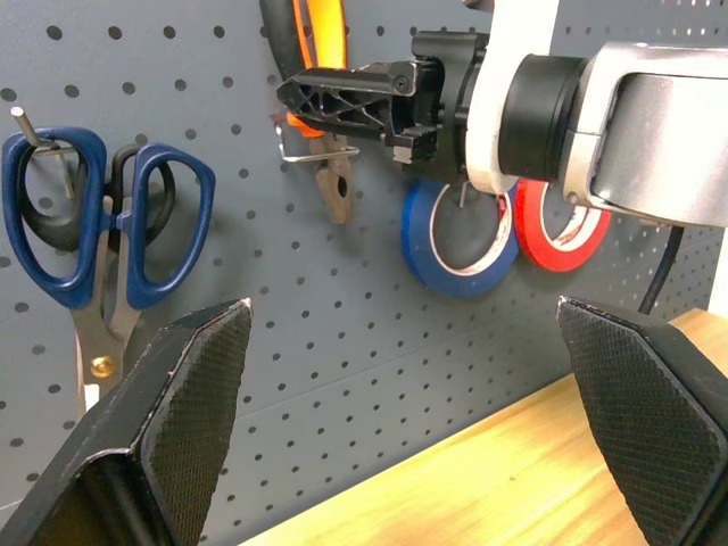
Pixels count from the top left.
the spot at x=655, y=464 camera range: 0.071 metres
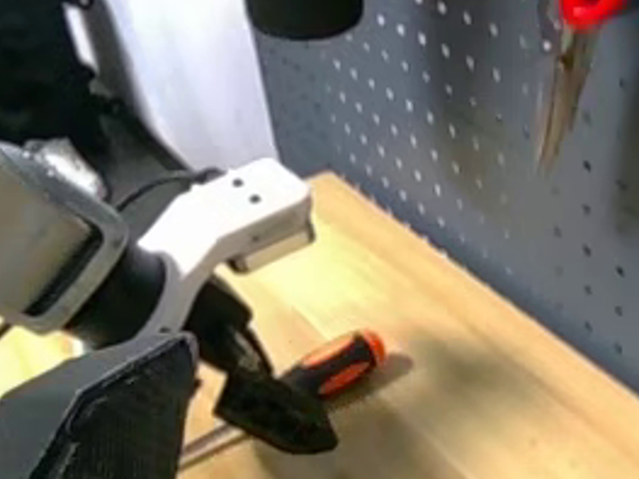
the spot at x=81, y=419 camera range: 0.077 metres
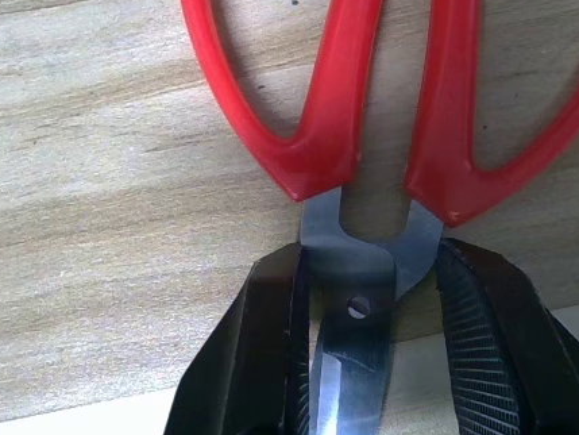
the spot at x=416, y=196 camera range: 0.099 metres
